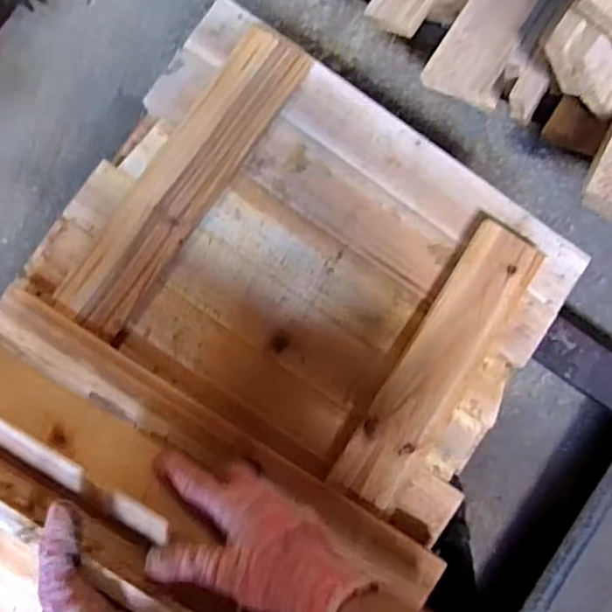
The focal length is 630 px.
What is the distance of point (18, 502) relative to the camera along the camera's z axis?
46.0 centimetres

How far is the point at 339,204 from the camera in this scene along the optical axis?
0.66 meters

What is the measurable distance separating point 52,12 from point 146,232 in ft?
1.60

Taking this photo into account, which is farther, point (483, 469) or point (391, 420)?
point (483, 469)

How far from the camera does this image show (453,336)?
2.100ft

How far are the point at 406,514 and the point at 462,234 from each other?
0.971ft

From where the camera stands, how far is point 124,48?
909 millimetres

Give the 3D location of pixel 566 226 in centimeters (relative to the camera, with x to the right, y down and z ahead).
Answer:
(40.4, -12.3, 97.1)

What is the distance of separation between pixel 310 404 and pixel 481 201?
283 mm

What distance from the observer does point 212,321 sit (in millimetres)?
644

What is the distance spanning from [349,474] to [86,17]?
74.0 cm

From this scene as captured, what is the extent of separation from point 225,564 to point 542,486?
65.3 cm

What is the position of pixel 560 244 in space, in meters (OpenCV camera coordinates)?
(0.272, -0.066, 0.668)

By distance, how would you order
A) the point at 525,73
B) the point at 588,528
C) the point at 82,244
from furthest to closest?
1. the point at 588,528
2. the point at 525,73
3. the point at 82,244

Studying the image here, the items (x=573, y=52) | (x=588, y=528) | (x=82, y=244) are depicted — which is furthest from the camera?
(x=588, y=528)

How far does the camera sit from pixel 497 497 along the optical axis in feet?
3.11

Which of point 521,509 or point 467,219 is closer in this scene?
point 467,219

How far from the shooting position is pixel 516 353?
65.9cm

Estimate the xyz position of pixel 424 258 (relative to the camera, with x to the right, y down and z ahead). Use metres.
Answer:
(0.125, -0.050, 0.660)

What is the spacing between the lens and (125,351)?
2.067ft

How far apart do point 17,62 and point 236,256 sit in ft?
1.69

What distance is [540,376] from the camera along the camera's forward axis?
37.19 inches

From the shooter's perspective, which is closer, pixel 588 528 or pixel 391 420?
pixel 391 420
